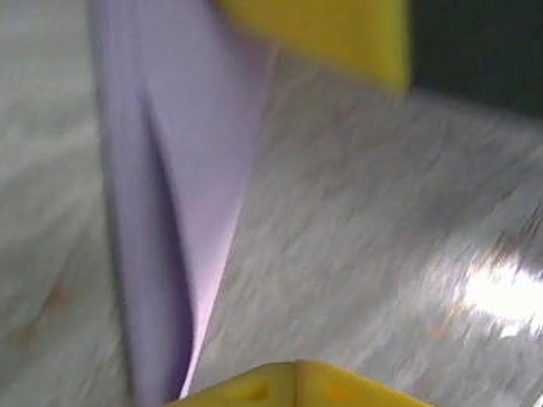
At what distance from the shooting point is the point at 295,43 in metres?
0.095

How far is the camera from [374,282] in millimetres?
163

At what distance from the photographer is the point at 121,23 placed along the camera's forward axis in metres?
0.099

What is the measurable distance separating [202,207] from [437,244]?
89 millimetres

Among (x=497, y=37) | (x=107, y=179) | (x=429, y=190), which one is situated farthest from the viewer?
(x=429, y=190)

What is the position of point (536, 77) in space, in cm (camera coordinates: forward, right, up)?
(8.5, 3.8, 1.8)

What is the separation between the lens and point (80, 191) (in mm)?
101

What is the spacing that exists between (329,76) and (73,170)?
0.202 ft

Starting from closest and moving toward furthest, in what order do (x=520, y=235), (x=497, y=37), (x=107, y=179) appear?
(x=497, y=37), (x=107, y=179), (x=520, y=235)

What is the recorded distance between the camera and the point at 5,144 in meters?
0.091

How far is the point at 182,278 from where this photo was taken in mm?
120

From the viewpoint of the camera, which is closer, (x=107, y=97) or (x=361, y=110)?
(x=107, y=97)

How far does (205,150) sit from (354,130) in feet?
0.141

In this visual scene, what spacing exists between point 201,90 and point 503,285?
0.151 meters

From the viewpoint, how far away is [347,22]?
0.087m

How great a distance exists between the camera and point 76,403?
4.33 inches

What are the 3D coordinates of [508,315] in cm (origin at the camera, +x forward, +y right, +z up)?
(22.6, 8.8, -4.1)

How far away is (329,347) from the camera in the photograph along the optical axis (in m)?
0.156

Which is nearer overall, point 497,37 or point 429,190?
point 497,37

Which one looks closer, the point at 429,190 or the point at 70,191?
the point at 70,191

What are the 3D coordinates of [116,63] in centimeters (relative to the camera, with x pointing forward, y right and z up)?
(10.0, -2.6, 2.3)

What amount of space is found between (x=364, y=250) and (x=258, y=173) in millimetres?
45
